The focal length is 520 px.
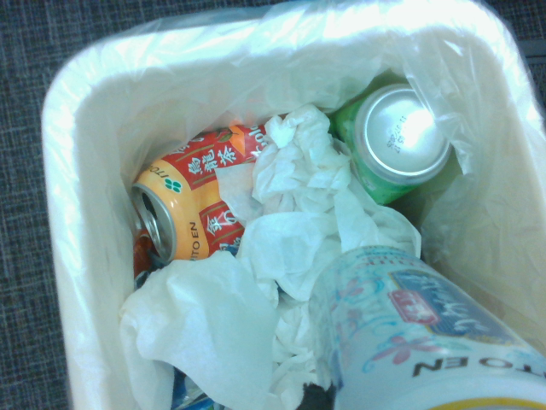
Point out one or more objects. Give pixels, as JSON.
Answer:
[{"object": "white trash bin", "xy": [60, 172]}, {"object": "green can", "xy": [397, 141]}, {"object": "orange-red can", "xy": [193, 213]}]

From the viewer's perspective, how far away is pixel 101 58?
25.7cm

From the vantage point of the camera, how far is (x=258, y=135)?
1.202ft
